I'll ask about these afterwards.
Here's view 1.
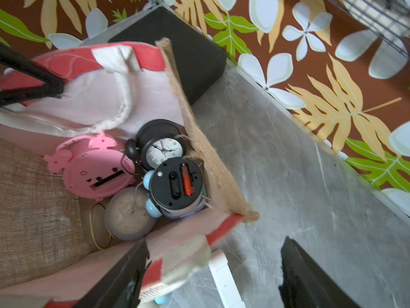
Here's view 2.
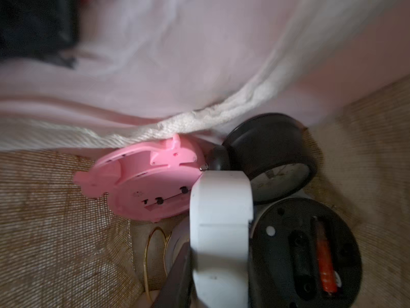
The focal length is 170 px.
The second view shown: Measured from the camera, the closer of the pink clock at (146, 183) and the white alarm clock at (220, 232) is the white alarm clock.
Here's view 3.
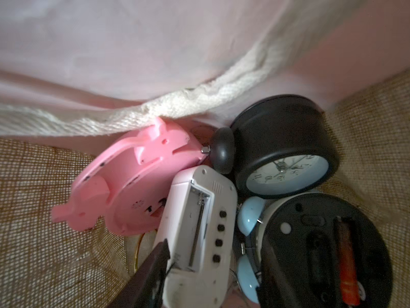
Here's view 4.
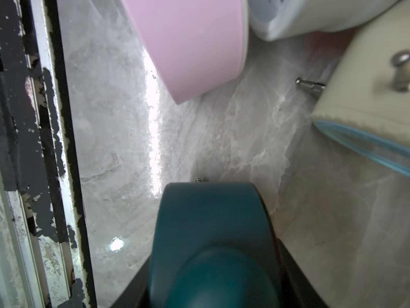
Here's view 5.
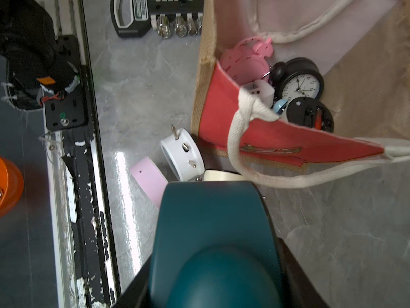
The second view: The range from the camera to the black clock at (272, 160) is 14 centimetres.
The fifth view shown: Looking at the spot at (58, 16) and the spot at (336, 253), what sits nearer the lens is the spot at (336, 253).
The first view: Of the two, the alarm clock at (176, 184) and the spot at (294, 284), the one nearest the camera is the spot at (294, 284).
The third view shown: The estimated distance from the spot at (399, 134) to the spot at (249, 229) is 11 centimetres.
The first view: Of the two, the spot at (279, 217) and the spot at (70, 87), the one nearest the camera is the spot at (70, 87).
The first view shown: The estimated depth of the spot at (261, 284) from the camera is 33 centimetres.
